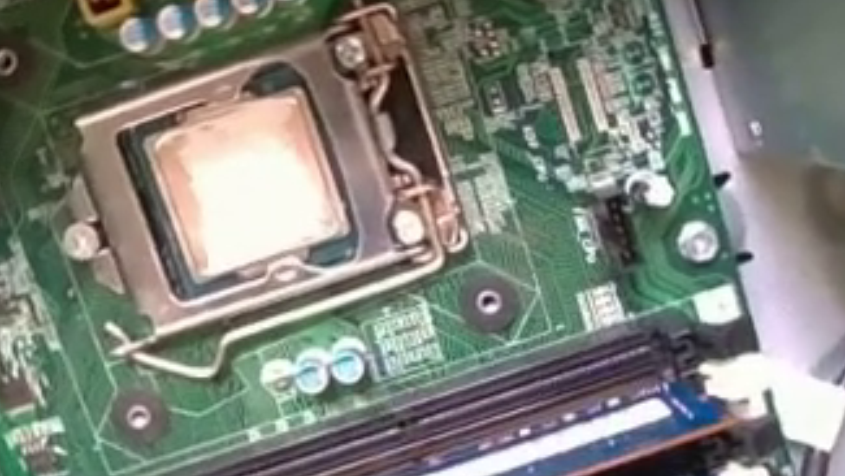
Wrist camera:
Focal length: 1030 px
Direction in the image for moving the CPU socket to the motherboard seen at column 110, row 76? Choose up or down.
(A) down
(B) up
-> B
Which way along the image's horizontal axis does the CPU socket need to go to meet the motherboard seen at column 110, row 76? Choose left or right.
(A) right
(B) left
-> B
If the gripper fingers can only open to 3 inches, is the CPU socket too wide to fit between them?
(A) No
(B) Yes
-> A
